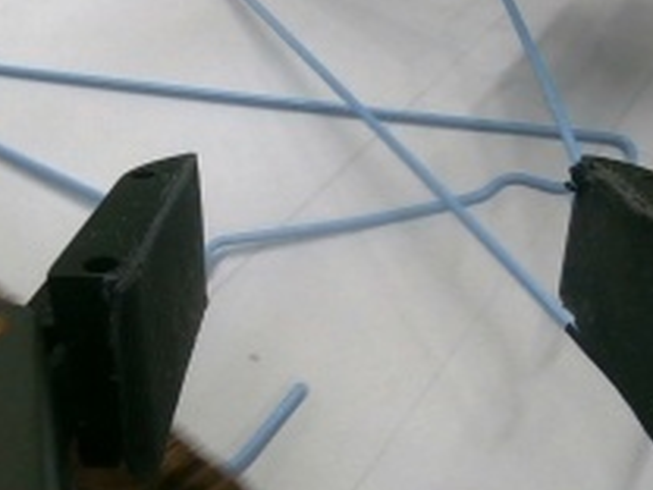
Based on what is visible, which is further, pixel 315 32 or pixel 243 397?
pixel 315 32

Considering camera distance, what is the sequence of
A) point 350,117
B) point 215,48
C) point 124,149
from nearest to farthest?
point 124,149
point 350,117
point 215,48

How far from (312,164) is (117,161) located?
0.295ft

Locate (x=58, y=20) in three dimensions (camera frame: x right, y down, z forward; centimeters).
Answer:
(-14.9, -12.4, 38.5)

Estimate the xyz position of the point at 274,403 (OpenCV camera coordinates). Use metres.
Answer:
(-0.019, 0.058, 0.246)

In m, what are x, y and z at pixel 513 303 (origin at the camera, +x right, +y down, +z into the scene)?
(0.077, 0.024, 0.280)

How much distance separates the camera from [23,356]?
7.1 centimetres

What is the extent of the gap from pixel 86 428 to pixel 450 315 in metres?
0.207

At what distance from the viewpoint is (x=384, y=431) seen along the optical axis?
0.791ft

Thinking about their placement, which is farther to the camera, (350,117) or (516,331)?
(350,117)

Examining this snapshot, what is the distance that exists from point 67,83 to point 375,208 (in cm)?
17.2

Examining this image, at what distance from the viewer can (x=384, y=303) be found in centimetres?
27.7

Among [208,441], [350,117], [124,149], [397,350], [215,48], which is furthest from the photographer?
[215,48]

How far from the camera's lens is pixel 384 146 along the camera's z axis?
1.098 feet

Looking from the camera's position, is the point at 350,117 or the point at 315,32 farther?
the point at 315,32

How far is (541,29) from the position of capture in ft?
1.327

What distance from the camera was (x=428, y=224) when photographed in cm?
30.4

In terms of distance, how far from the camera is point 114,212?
0.305ft

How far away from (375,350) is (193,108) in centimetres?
16.1

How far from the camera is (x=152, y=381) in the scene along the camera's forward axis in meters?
0.085

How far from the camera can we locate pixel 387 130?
1.124ft

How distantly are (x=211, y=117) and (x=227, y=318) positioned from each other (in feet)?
0.390
